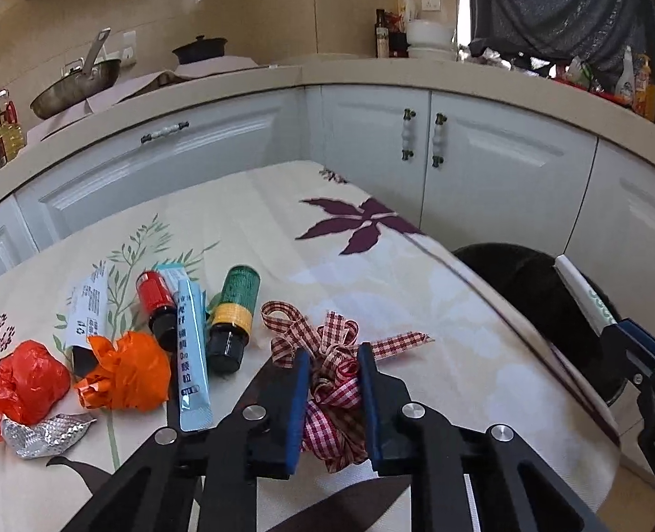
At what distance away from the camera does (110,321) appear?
0.593ft

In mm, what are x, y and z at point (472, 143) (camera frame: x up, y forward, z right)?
(241, 484, 279)

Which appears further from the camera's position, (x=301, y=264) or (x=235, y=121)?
(x=235, y=121)

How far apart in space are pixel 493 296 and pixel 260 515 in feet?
0.63

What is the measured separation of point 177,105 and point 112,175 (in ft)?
0.70

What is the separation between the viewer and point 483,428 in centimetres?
11.0

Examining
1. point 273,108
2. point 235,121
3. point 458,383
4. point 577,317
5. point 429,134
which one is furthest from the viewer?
point 273,108

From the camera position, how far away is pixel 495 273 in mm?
364

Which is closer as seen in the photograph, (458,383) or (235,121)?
(458,383)

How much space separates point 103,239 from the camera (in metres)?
0.30

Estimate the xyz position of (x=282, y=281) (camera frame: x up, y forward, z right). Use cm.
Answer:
(-1.1, 20.8, -3.2)

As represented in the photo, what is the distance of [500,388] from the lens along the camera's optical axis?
0.12 meters

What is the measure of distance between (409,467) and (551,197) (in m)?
0.54

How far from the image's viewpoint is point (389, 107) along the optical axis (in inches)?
22.76

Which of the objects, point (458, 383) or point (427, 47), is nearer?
point (458, 383)

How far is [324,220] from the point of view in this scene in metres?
0.28

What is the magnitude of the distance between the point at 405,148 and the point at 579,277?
20.88 inches

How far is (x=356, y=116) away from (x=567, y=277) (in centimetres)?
65.7

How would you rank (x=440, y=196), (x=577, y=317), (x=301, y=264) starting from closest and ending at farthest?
1. (x=301, y=264)
2. (x=577, y=317)
3. (x=440, y=196)

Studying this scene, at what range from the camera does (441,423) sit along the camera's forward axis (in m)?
0.07

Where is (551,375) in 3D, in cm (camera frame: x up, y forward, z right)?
(-6.1, 12.4, 13.0)

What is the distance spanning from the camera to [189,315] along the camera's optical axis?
0.485 ft

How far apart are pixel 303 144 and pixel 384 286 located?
744mm
